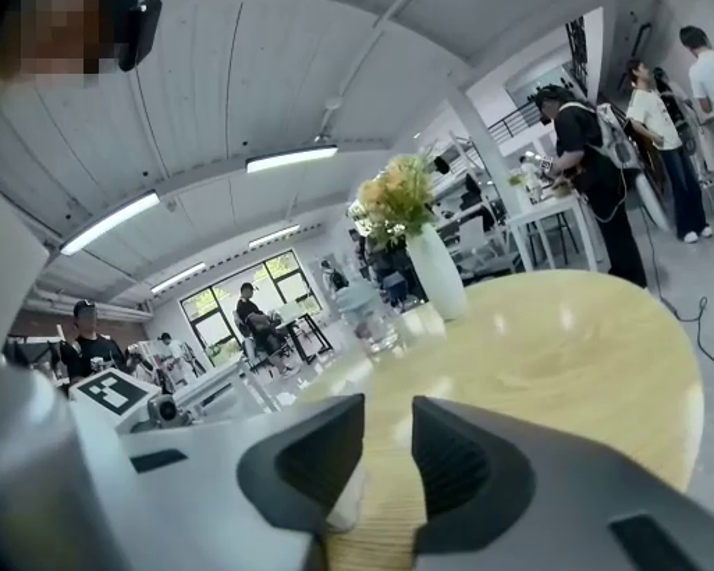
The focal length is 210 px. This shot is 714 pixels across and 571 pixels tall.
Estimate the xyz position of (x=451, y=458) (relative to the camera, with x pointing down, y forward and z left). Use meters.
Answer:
(0.074, 0.066, -0.037)

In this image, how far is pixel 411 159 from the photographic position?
295 millimetres

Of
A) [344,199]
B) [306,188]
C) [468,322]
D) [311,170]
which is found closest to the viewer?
[468,322]

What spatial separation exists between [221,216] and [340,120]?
8.031 ft

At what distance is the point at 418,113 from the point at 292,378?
4.52 meters

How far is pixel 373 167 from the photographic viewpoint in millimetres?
4024

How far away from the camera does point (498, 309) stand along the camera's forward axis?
305 mm

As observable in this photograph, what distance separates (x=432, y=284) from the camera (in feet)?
1.17

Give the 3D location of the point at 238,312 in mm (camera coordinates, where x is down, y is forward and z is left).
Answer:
(405, 3109, 1846)

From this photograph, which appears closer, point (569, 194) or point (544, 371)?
point (544, 371)

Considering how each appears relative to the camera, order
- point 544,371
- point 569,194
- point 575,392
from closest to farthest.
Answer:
point 575,392 < point 544,371 < point 569,194

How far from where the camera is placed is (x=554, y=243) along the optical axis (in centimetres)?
207.1

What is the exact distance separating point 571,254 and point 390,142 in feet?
11.25

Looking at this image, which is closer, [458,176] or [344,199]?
[458,176]

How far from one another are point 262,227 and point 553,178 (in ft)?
14.74

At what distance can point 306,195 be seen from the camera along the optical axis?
13.692 ft

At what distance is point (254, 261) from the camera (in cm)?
476.2

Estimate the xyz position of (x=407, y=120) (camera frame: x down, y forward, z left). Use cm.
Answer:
(-277.7, 292.3, -73.6)

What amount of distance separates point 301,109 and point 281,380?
362.1cm

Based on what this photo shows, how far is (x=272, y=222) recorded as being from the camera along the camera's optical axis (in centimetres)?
416.5

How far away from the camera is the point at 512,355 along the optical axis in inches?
7.49

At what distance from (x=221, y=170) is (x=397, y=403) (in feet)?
9.76

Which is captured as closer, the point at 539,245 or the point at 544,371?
the point at 544,371
